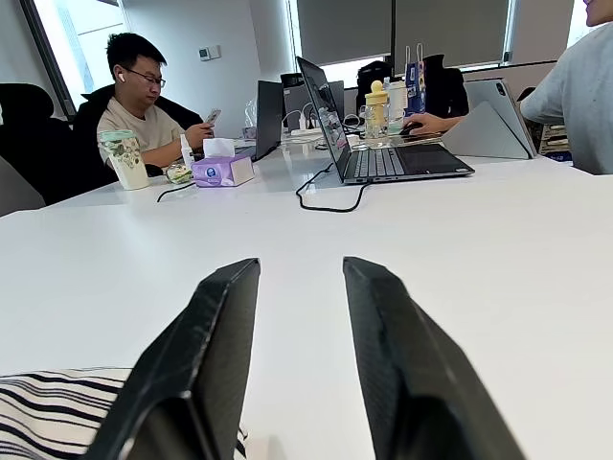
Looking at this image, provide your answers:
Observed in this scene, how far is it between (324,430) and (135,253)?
0.385 meters

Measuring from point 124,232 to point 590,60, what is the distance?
1.058m

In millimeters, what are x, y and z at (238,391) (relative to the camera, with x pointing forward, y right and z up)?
(73, -17, -36)

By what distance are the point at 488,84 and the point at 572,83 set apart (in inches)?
9.42

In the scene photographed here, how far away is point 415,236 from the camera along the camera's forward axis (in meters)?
0.370

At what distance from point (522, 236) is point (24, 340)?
0.539 m

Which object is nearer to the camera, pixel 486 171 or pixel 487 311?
pixel 487 311

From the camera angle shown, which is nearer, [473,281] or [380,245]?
[473,281]

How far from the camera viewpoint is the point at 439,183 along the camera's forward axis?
1.796ft

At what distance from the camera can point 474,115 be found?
713 mm

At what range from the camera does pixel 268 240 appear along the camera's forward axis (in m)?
0.417

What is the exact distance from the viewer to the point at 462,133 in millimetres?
748

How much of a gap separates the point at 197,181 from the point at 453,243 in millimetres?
632

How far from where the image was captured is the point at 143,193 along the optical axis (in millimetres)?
784

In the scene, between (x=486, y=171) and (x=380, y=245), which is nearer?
(x=380, y=245)

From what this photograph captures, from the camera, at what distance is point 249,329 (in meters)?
0.088

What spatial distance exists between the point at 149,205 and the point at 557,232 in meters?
0.731

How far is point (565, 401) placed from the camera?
166 mm

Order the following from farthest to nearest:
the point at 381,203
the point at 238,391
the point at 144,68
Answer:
the point at 144,68 > the point at 381,203 > the point at 238,391

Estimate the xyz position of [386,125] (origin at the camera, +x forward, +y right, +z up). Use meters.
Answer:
(1.007, 0.280, 0.422)

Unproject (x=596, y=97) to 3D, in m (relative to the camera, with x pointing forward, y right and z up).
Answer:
(0.633, 0.649, 0.334)

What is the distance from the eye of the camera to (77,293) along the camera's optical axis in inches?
13.78

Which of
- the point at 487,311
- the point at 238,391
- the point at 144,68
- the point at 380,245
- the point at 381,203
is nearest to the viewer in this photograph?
the point at 238,391
